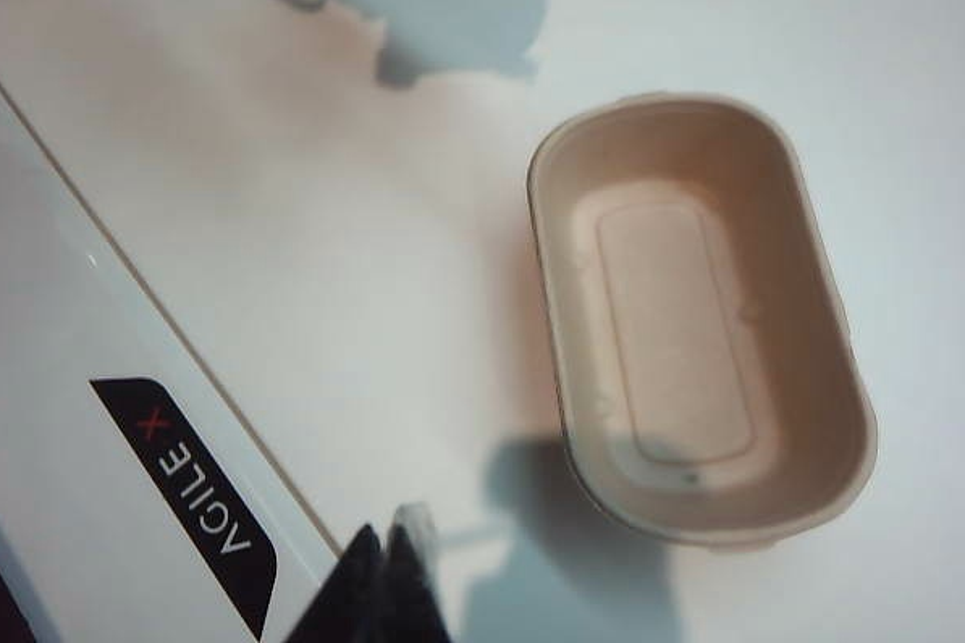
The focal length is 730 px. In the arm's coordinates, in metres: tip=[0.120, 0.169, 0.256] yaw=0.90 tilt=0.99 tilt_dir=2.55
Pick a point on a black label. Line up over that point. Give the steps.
Black label: at (201, 496)
Spot straight below the gripper: (510, 582)
Gap right in the image ≈ -0.141 m
Gap up in the image ≈ 0.033 m
Image right, in the arm's axes = (cos(yaw), sin(yaw)) = (cos(0.90), sin(0.90)) = (0.622, 0.783)
Image up, in the arm's axes = (-sin(yaw), cos(yaw)) = (-0.783, 0.622)
Move = gap right × image right + gap up × image up = -0.141 × (0.622, 0.783) + 0.033 × (-0.783, 0.622) = (-0.114, -0.090) m
New position = tip + move = (0.120, 0.169) + (-0.114, -0.090) = (0.006, 0.079) m
Length of the move = √((-0.114)² + (-0.090)²) = 0.145 m
Lined up before the move (within 0.02 m)? 0.145 ≥ 0.02, so no
